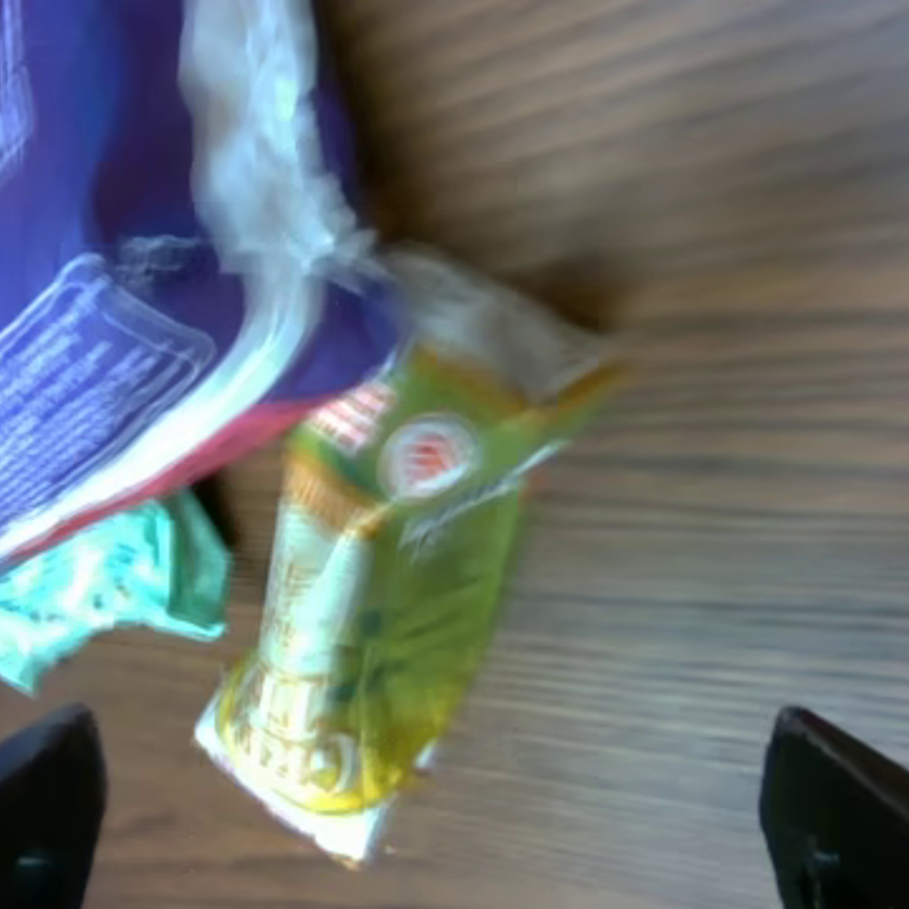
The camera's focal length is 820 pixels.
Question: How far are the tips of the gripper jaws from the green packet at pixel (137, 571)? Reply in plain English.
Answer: roughly 0.135 m

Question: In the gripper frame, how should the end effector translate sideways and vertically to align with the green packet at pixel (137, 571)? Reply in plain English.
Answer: Move the gripper 0.075 m to the left and 0.043 m down.

